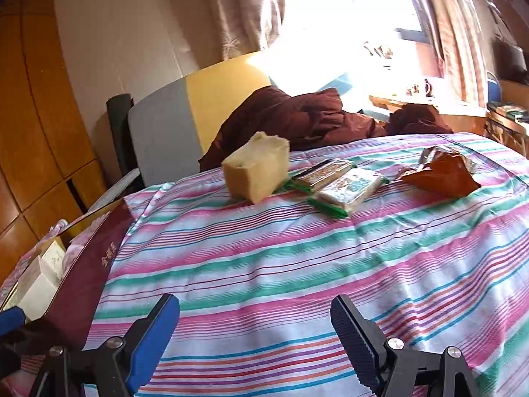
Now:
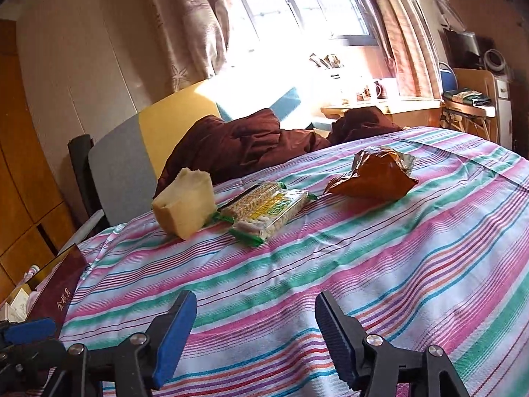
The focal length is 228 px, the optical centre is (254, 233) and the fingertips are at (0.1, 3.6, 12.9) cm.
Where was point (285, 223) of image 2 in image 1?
[363, 201]
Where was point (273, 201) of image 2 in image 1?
[351, 178]
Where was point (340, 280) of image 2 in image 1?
[424, 259]
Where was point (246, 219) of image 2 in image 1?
[327, 191]
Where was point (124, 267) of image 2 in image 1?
[183, 224]
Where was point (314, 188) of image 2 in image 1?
[383, 172]
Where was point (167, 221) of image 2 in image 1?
[239, 182]
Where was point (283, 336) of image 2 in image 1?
[383, 305]
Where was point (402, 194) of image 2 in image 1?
[465, 194]
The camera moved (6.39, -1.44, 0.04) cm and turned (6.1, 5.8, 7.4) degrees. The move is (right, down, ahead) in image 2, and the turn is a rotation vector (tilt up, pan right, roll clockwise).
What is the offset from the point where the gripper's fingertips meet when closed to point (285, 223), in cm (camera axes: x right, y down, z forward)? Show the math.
In image 1: (363, 201)
Lens distortion: too large to triangulate
Depth by eye ≈ 26.4 cm
Right of the camera = (x − centre x) × depth / focal length = (285 − 254) × 26.4 / 228 = 3.6 cm
Down from the camera = (y − centre y) × depth / focal length = (223 − 233) × 26.4 / 228 = -1.2 cm
From the fingertips = (right, down, depth) − fingertips = (3.6, -1.2, 26.4) − (0.1, 3.6, 12.9) = (3.5, -4.8, 13.5) cm
Would the fingertips close on that exact spot? no
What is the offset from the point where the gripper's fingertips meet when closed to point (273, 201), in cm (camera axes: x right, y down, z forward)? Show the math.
In image 1: (351, 178)
Lens distortion: too large to triangulate
Depth by eye ≈ 28.0 cm
Right of the camera = (x − centre x) × depth / focal length = (273 − 254) × 28.0 / 228 = 2.3 cm
Down from the camera = (y − centre y) × depth / focal length = (201 − 233) × 28.0 / 228 = -3.9 cm
From the fingertips = (right, down, depth) − fingertips = (2.3, -3.9, 28.0) − (0.1, 3.6, 12.9) = (2.2, -7.5, 15.1) cm
Would the fingertips close on that exact spot? no
